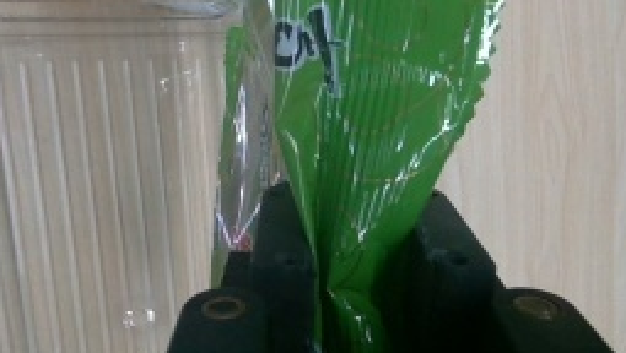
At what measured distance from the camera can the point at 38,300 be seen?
22.9 cm

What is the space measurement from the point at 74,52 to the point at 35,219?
0.073m

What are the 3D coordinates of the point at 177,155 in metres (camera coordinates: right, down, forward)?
(-0.062, -0.009, 0.243)

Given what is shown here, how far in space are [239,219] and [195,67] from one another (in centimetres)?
10.9

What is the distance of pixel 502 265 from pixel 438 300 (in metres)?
0.258

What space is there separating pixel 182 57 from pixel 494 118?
0.171 m

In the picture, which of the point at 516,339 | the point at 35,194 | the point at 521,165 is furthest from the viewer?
the point at 521,165

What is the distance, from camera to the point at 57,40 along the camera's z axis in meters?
0.222

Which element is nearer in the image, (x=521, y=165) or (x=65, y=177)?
(x=65, y=177)

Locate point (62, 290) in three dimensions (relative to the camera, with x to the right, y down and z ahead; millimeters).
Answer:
(-111, 51, 232)

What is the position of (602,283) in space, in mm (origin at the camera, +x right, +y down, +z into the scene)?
(183, 68, 338)

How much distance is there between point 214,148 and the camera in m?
0.249

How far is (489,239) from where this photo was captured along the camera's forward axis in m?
0.306

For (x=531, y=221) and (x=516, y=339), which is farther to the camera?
(x=531, y=221)

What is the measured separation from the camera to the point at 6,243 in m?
0.223

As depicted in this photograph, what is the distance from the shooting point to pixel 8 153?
22.0 cm

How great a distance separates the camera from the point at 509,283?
0.313 metres

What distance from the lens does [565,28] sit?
0.309 m

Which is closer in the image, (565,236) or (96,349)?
(96,349)

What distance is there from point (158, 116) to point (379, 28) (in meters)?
0.185

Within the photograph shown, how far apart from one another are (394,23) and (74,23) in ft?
0.637

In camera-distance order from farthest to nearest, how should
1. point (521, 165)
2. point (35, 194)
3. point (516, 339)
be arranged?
point (521, 165) → point (35, 194) → point (516, 339)

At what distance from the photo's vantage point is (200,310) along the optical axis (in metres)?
0.068
